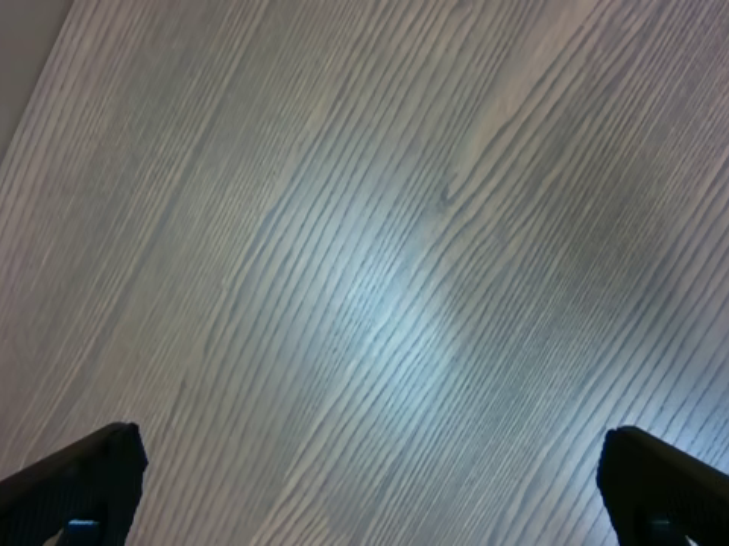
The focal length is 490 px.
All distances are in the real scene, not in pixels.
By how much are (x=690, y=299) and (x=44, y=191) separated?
1.804ft

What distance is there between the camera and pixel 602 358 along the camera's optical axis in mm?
370

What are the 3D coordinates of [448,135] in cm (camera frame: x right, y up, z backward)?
(6.6, 10.8, -38.5)

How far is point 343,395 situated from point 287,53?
287 mm

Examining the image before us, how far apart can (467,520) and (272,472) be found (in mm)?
165

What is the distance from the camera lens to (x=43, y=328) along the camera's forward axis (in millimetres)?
457

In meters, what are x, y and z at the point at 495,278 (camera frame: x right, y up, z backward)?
(0.102, -0.004, -0.382)

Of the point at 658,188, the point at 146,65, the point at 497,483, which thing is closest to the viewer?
the point at 658,188

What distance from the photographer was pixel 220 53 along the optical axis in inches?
16.44

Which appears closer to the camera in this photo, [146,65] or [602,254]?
[602,254]

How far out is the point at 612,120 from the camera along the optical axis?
363 millimetres

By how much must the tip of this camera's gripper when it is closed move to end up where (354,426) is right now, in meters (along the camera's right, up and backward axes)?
(-0.009, -0.093, -0.311)

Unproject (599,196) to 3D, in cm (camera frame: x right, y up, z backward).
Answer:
(17.7, 5.8, -36.7)

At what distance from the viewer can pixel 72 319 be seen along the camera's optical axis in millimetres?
451

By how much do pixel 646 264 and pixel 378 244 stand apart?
202 millimetres

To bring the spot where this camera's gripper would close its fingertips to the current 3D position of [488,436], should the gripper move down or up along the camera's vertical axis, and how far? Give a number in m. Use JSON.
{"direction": "down", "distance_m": 0.094}

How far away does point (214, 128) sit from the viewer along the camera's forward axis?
420 millimetres

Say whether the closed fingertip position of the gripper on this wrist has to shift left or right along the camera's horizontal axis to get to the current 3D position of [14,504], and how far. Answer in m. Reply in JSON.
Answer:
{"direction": "left", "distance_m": 0.046}

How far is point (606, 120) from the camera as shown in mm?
364

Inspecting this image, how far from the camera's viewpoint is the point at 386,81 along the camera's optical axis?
0.39m

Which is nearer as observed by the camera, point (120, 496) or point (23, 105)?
point (120, 496)

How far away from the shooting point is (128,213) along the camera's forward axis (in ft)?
1.44

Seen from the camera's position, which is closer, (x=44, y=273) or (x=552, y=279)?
(x=552, y=279)

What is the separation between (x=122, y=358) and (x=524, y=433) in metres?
0.35

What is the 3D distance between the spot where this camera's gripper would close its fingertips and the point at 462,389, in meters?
0.31

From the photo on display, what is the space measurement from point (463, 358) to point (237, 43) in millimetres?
322

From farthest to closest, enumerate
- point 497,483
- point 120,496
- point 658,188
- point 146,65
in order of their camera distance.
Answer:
point 146,65 → point 497,483 → point 658,188 → point 120,496
